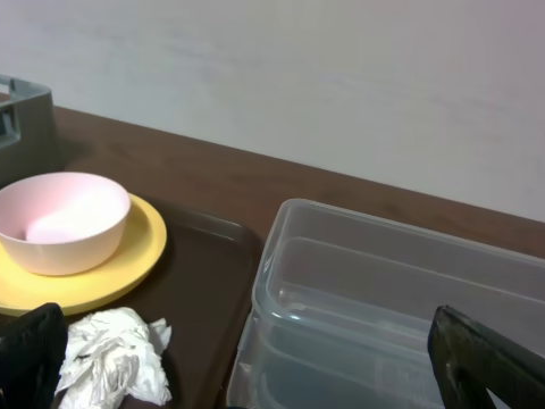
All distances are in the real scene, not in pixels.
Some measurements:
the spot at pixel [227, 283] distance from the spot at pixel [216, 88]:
35.8 centimeters
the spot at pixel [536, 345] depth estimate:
32.1 centimeters
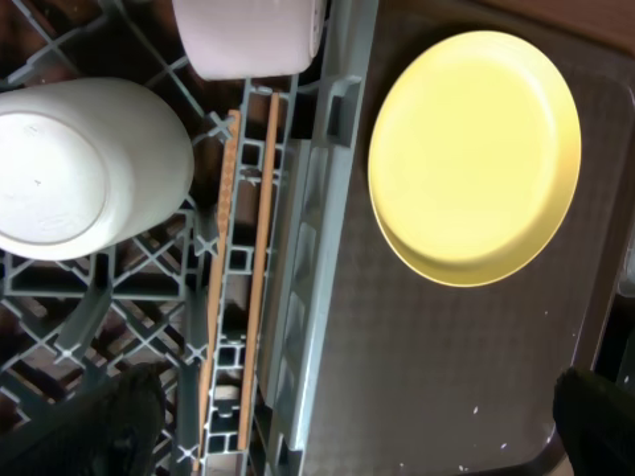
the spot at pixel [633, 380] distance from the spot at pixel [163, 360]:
46.3 centimeters
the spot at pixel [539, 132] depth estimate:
32.7 centimeters
